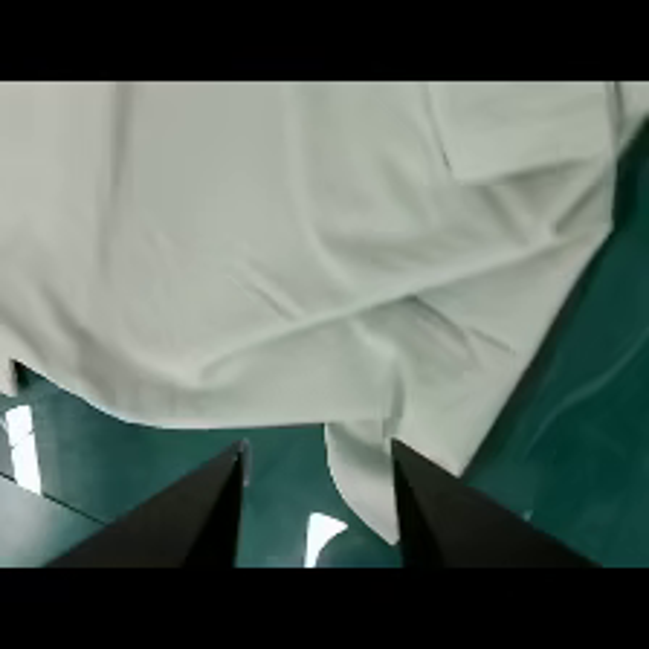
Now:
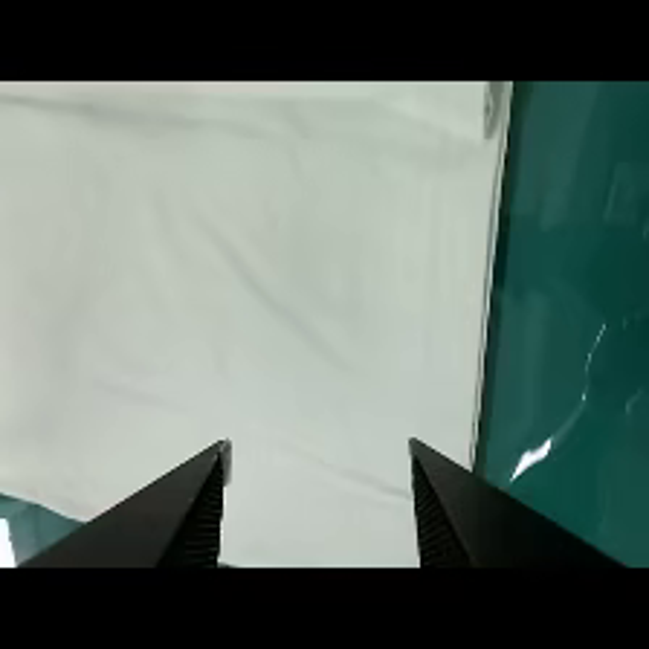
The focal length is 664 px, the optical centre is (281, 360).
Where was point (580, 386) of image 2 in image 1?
out of view
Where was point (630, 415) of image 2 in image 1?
out of view
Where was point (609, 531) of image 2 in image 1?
out of view
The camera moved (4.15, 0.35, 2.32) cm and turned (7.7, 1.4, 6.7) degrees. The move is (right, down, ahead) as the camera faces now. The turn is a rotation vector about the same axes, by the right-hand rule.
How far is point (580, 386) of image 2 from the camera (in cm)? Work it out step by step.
Same point in image 1: out of view, so can't triangulate
Estimated depth ≈ 27.4 cm
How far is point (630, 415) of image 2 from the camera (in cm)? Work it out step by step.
Same point in image 1: out of view, so can't triangulate
Estimated depth ≈ 27.1 cm
